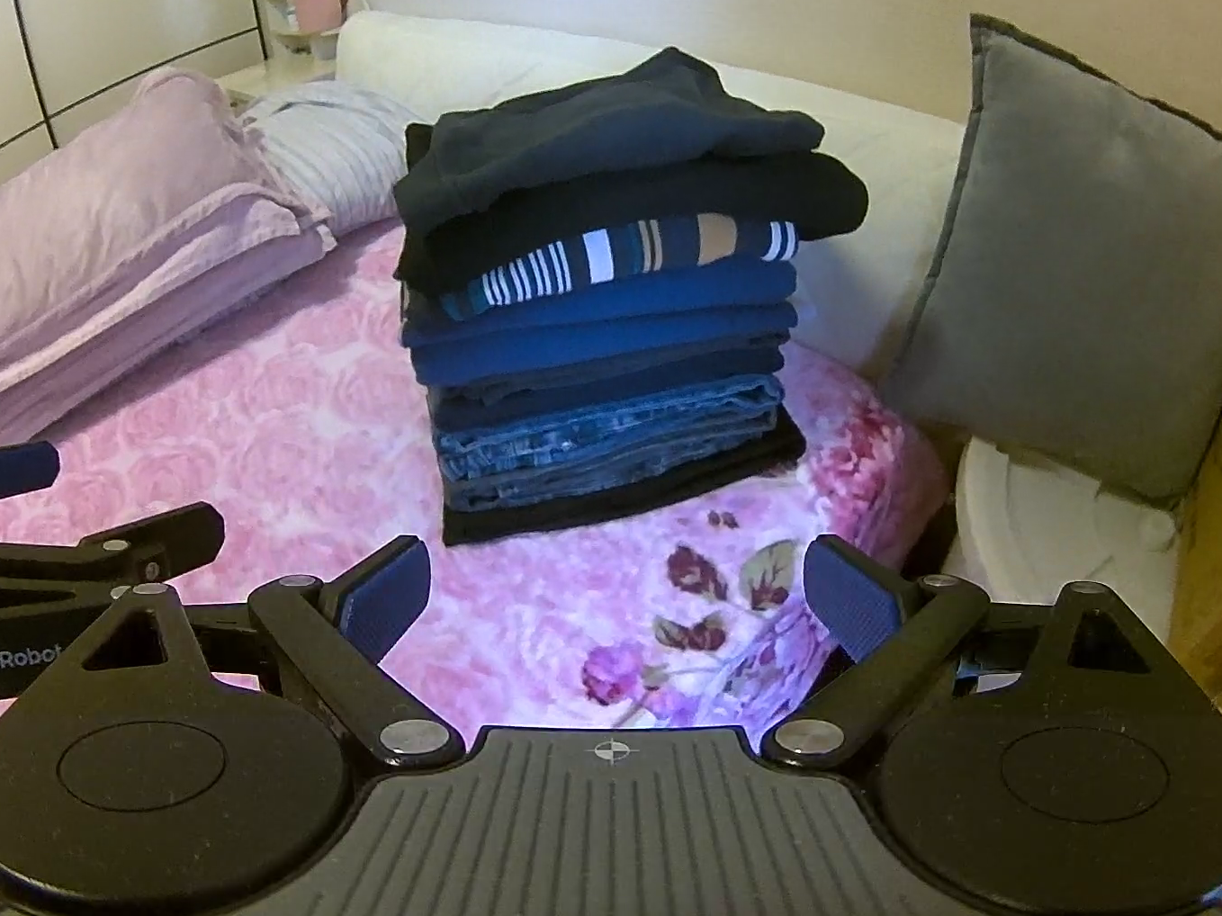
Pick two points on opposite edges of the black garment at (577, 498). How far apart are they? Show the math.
Actual span ≈ 37.2 cm
Edges: (443, 538), (801, 433)
Span in the image = sqrt((801 - 443)^2 + (538 - 433)^2) = 373 px
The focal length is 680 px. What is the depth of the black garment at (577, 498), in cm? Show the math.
Depth = focal length * actual span / span in the image = 680 * 37.2 / 373 = 67.8 cm
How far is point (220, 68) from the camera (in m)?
1.922
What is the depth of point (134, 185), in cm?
80.2
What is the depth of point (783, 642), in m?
0.576
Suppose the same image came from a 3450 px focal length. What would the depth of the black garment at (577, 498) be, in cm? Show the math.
Depth = focal length * actual span / span in the image = 3450 * 37.2 / 373 = 344.1 cm
